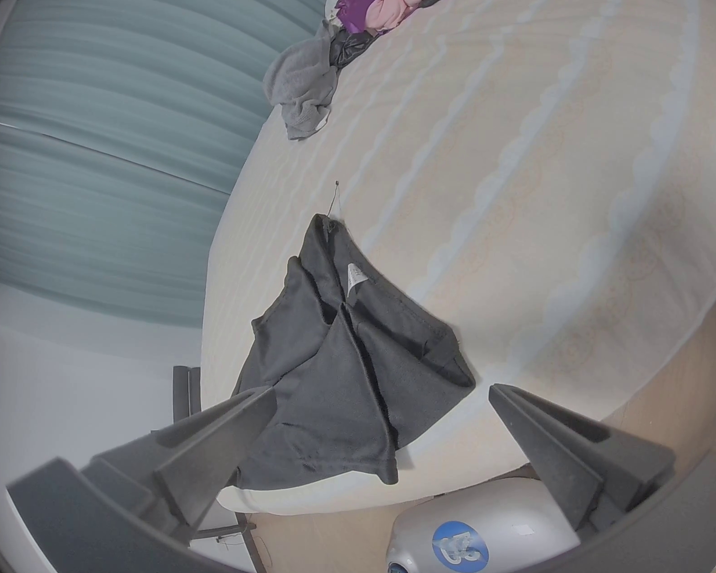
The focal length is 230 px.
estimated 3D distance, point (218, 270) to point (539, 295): 102.2 cm
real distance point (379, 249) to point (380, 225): 2.3 cm
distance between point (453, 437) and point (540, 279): 10.5 cm
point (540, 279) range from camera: 10.0 cm
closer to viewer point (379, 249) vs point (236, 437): point (236, 437)
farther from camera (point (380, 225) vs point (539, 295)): point (380, 225)
